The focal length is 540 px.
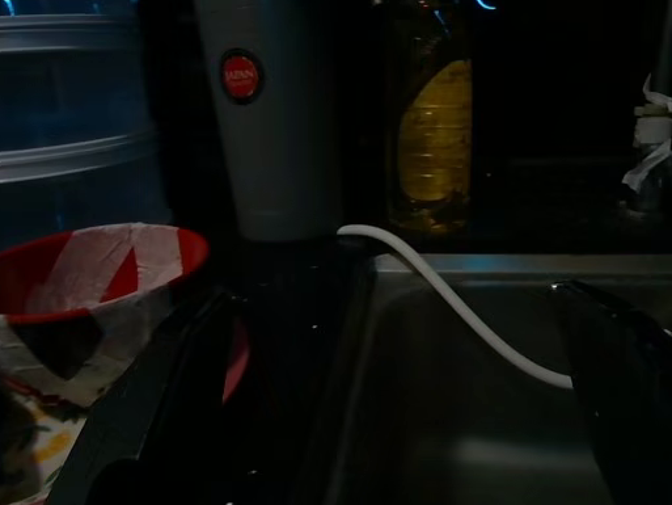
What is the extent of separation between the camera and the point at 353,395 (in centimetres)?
34.5

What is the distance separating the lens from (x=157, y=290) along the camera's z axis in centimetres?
24.7

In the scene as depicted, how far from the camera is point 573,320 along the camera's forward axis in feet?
0.324

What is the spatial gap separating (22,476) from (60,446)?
19 millimetres

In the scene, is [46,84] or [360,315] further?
[46,84]

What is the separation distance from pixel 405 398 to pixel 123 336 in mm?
295

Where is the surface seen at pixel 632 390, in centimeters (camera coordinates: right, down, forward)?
(4.4, 2.0, 8.0)

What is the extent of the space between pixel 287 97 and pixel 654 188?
0.347 m

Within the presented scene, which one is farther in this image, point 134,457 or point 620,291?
point 620,291

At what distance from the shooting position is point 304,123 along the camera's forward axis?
1.558 feet

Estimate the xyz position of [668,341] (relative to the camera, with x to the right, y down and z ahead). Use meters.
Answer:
(0.050, 0.013, 0.080)

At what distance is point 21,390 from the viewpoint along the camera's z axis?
0.839ft

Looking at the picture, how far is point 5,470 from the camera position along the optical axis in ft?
0.774

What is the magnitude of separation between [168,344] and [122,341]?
6.83 inches

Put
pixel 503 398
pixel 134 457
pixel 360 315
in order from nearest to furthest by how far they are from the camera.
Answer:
pixel 134 457 < pixel 360 315 < pixel 503 398

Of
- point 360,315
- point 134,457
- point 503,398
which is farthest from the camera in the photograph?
point 503,398

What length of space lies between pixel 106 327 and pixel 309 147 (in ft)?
0.954

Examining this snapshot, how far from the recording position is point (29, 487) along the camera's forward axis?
22.7 centimetres

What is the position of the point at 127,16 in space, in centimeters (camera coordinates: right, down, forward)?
(-18.7, -21.2, 46.9)

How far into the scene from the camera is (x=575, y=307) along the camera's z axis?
0.099 metres

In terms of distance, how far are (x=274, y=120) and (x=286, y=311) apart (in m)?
0.178

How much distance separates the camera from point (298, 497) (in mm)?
238

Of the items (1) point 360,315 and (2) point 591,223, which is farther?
(2) point 591,223
